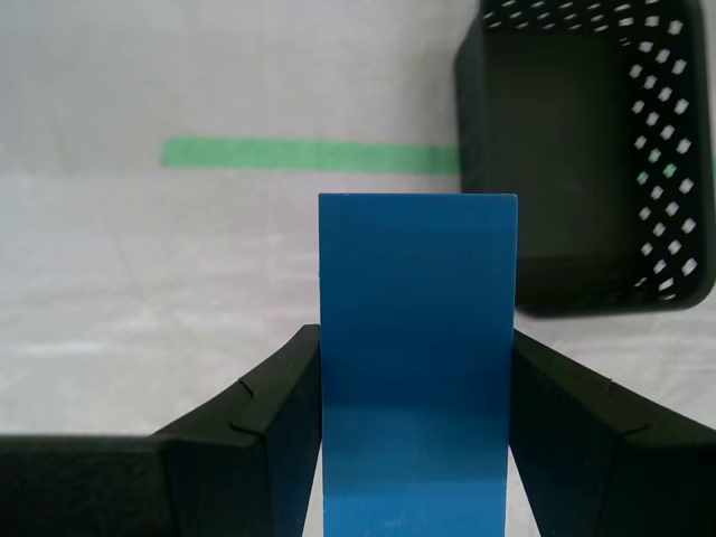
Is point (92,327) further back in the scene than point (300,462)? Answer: Yes.
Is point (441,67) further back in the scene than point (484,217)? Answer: Yes.
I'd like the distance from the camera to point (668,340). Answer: Its depth is about 307 mm.
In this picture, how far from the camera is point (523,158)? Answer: About 292 mm from the camera.
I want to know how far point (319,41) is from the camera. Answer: I'd estimate 275 mm.
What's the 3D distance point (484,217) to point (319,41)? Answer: approx 236 mm
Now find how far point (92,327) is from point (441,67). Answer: They're about 270 mm apart.
